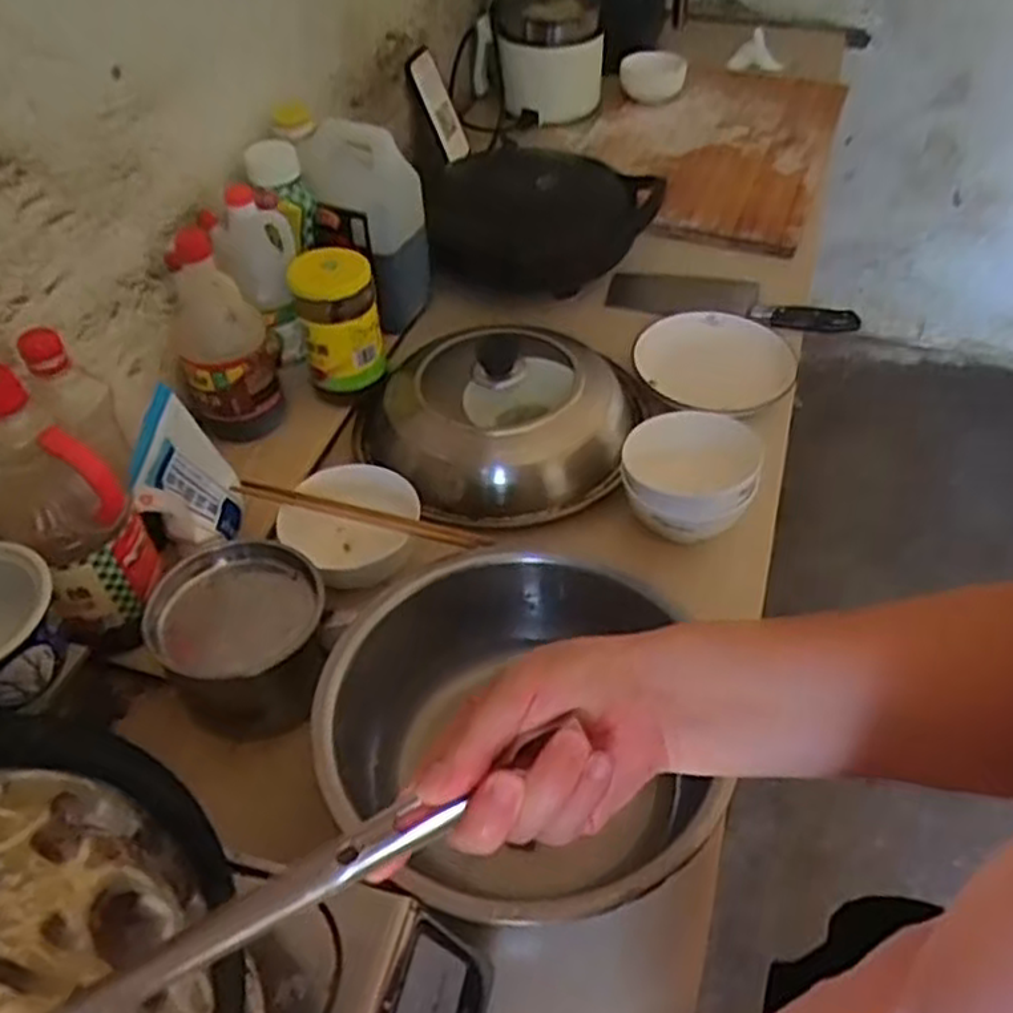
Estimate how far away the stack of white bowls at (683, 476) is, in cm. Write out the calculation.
Edges: (621, 472), (761, 472)
Real span ≈ 12.9 cm
Span in pixels = 761 - 621 = 140 px
Focal length ≈ 890 px
Distance from the camera = focal length * real span / span in pixels = 890 * 12.9 / 140 = 82.0 cm
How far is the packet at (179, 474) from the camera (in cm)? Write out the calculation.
Edges: (143, 415), (237, 537)
Real span ≈ 13.8 cm
Span in pixels = sqrt((237 - 143)^2 + (537 - 415)^2) = 154 px
Distance from the camera = focal length * real span / span in pixels = 890 * 13.8 / 154 = 79.8 cm
